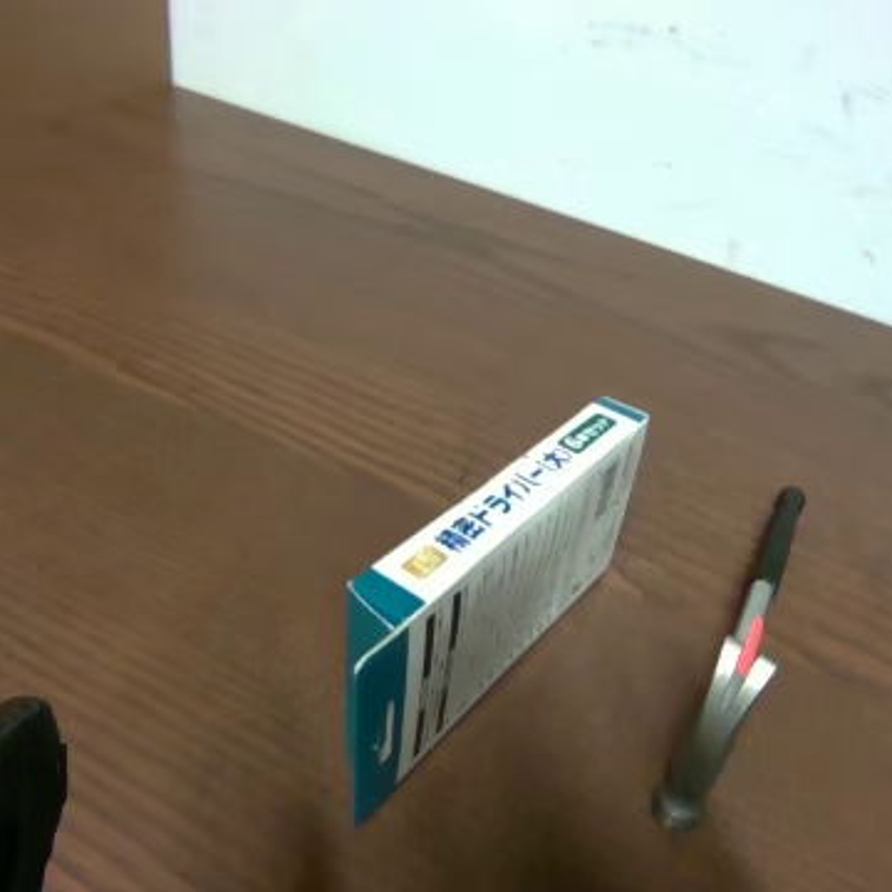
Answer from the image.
Q1. What is the distance that the fingertips are from the box at pixel 476,583?
A1. 13.3cm.

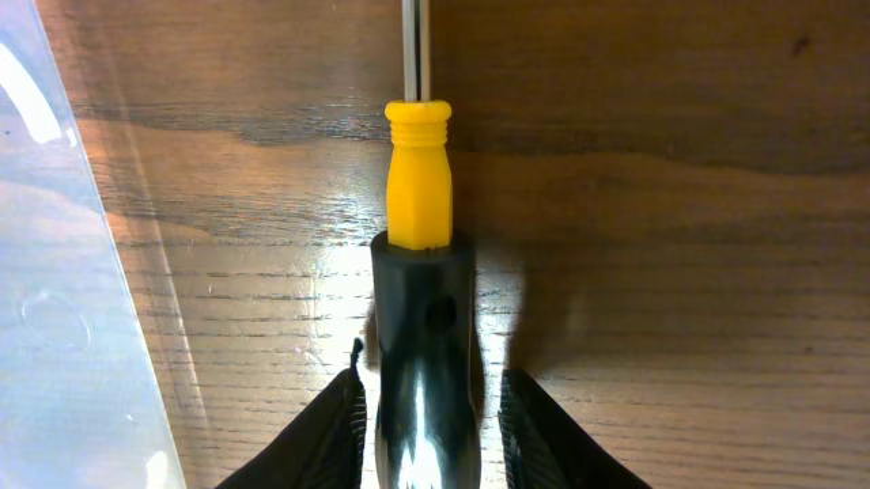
Q2. What is the distance that the fingertips are from the screwdriver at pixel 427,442?
A2. 1.2cm.

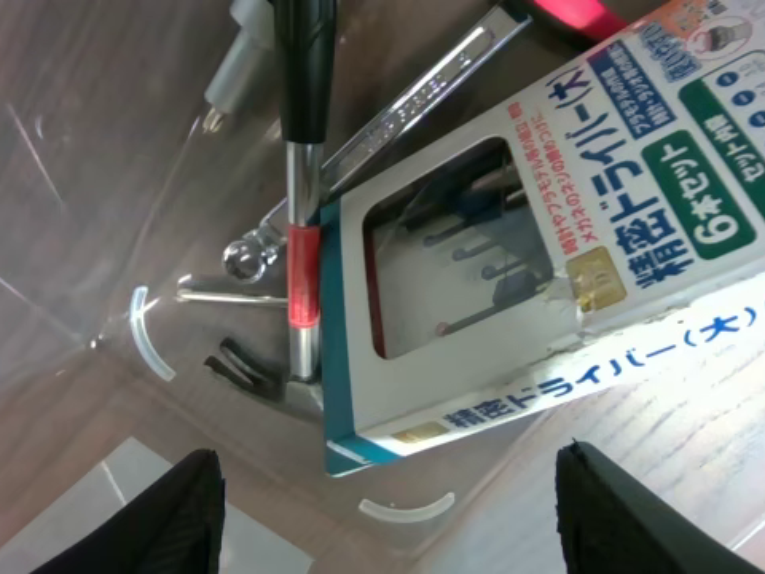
Q3. What is the distance that the fingertips are from the box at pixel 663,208?
A3. 7.0cm.

